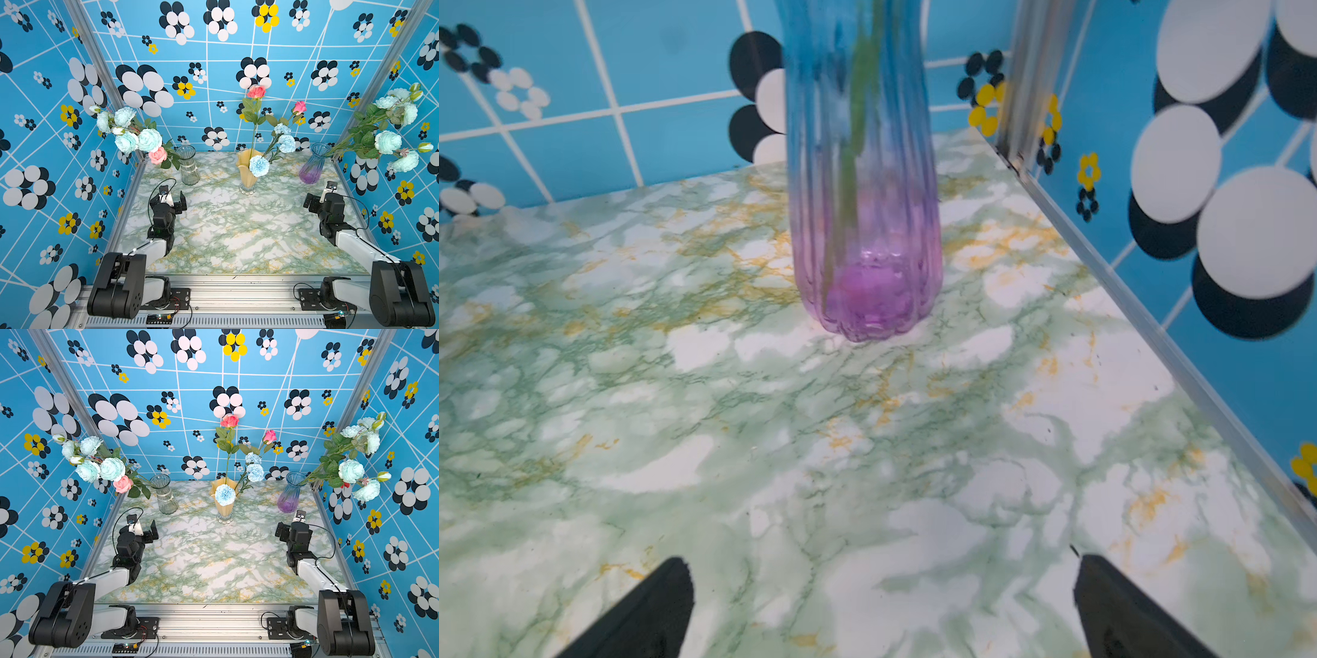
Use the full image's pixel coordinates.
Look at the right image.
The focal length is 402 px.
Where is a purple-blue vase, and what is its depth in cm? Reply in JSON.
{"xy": [865, 201], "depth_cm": 23.1}
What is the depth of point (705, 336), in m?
0.299
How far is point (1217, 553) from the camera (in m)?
0.207
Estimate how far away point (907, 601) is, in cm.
19.7
